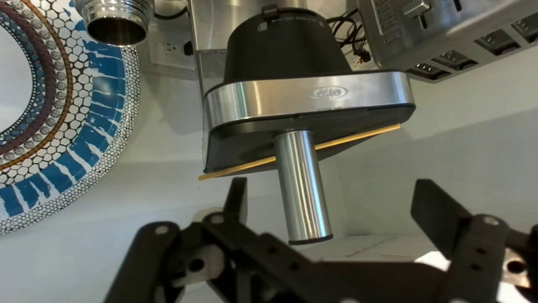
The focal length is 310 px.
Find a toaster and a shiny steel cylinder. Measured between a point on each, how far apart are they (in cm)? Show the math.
Toaster: at (454, 29), depth ≈ 44.1 cm
Shiny steel cylinder: at (304, 190), depth ≈ 21.9 cm
Offset across the image ≈ 31.3 cm
Depth offset = 44.1 - 21.9 = 22.2 cm
Distance = √(offset across the image² + depth offset²) = √(31.3² + 22.2²) = 38.4 cm
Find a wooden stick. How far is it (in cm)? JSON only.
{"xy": [357, 136], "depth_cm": 27.0}
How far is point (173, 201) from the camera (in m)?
0.584
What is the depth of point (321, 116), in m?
0.220
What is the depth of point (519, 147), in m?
0.606
